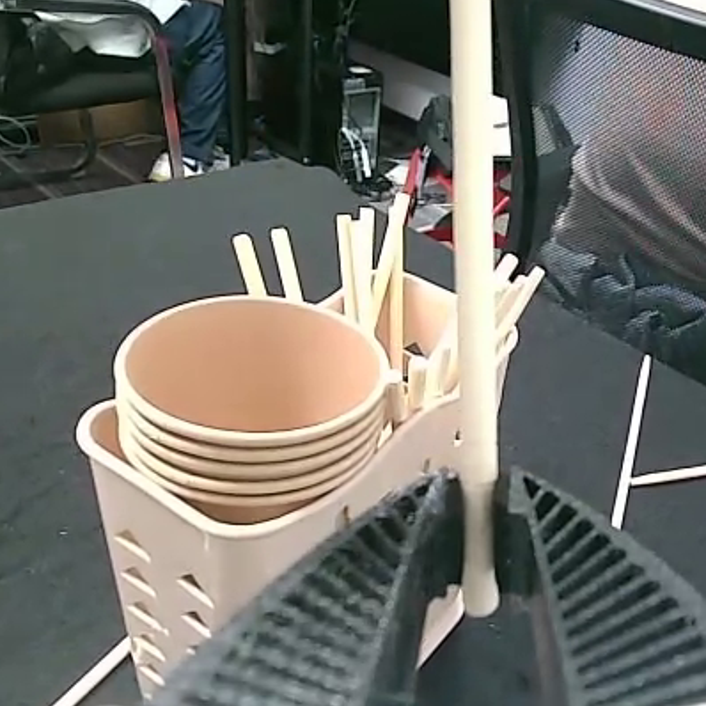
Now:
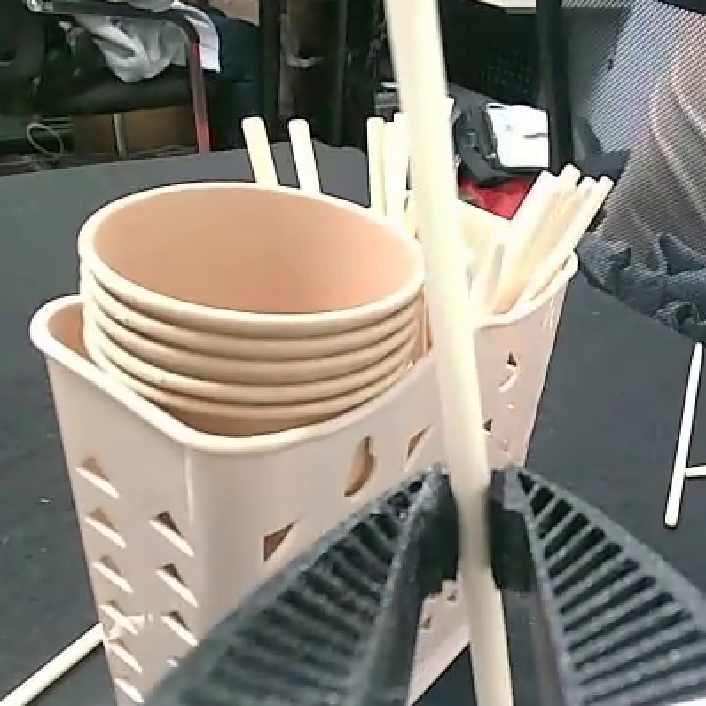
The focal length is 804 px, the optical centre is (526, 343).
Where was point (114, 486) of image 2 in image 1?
[146, 552]
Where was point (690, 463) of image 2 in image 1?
[635, 473]
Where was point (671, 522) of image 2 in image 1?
[616, 528]
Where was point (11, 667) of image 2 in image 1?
[49, 683]
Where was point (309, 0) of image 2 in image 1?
out of view
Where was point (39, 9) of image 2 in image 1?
[2, 8]
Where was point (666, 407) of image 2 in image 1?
[615, 419]
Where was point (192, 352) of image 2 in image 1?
[210, 460]
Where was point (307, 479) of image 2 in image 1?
[300, 547]
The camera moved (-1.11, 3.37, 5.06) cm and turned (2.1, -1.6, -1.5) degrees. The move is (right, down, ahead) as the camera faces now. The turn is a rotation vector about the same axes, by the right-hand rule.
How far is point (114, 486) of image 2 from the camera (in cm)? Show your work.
Same point in image 1: (146, 552)
Lens distortion: small
With the camera's turn undone = (146, 552) rotated by (-2.1, 1.6, 1.5) degrees = (164, 571)
Shift in y = 571 - 486 = 85 px
Pixels from centre = 571 - 343 = 228 px
Depth = (focal length × move down - pixels from centre × move ahead) / shift = (804 × 3.37 - 228 × 5.06) / 85 = (2709.48 - 1153.68) / 85 = 1555.8 / 85 = 18.3 cm
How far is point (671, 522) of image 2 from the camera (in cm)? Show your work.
Same point in image 1: (616, 528)
Lens distortion: small
With the camera's turn undone = (616, 528) rotated by (-2.1, 1.6, 1.5) degrees = (634, 563)
Shift in y = 563 - 522 = 41 px
Pixels from centre = 563 - 343 = 220 px
Depth = (focal length × move down - pixels from centre × move ahead) / shift = (804 × 3.37 - 220 × 5.06) / 41 = (2709.48 - 1113.2) / 41 = 1596.28 / 41 = 38.9 cm
